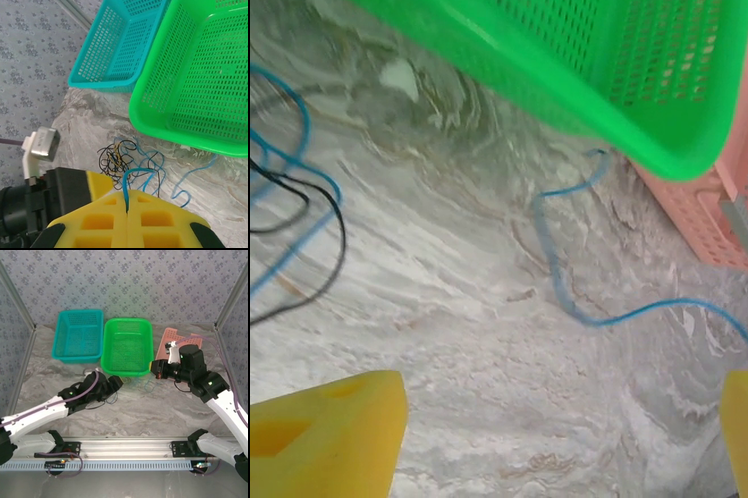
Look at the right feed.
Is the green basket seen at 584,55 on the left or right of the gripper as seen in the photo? right
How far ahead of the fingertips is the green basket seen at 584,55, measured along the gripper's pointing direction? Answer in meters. 0.271 m
